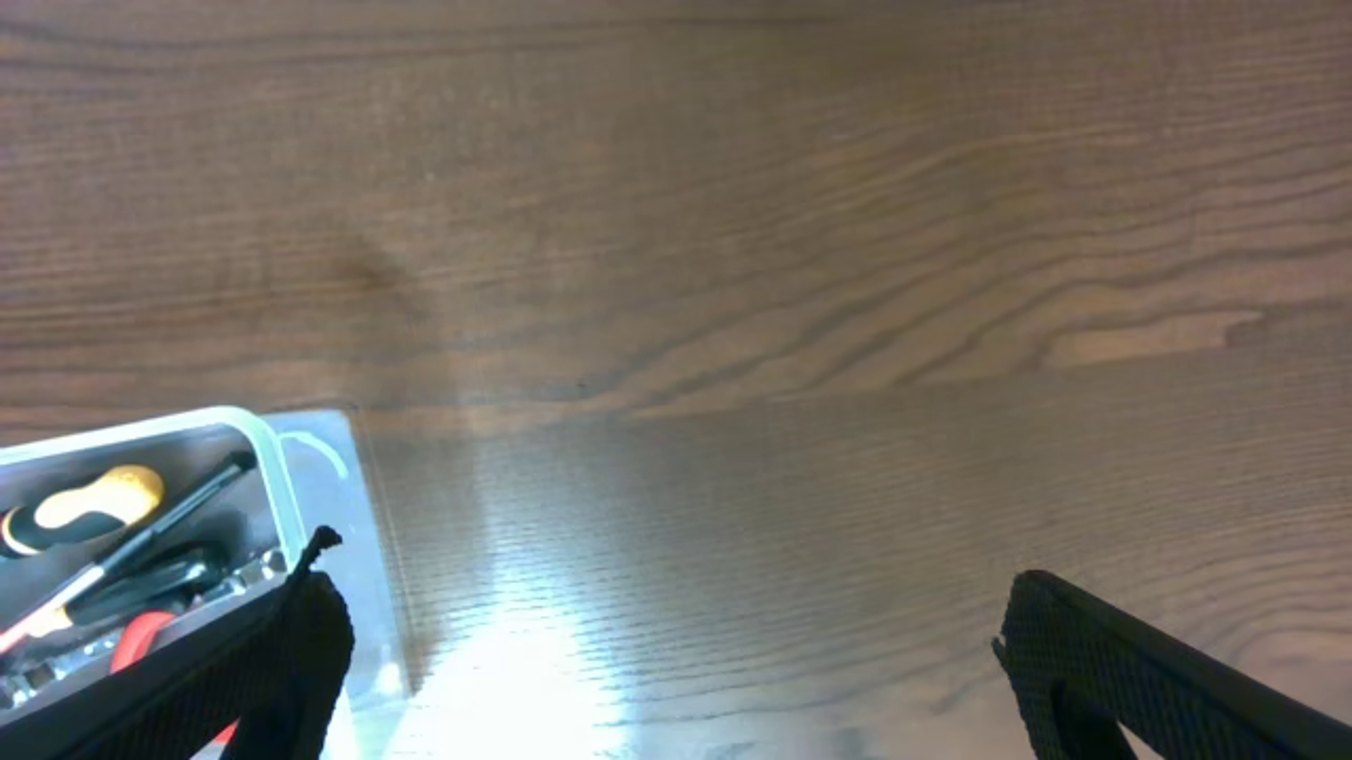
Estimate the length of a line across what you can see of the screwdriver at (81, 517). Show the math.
Real size: about 2.5 cm
Endpoints: (70, 489), (90, 538)
Size in pixels = sqrt((90 - 70)^2 + (538 - 489)^2) = 53 px
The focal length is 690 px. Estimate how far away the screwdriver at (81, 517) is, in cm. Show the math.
Distance from the camera = focal length * real size / size in pixels = 690 * 2.5 / 53 = 32.5 cm
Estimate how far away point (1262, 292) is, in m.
0.362
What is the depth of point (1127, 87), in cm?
35.4
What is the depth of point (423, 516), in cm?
35.3
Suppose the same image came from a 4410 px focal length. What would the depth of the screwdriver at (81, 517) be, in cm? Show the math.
Distance from the camera = focal length * real size / size in pixels = 4410 * 2.5 / 53 = 208.0 cm
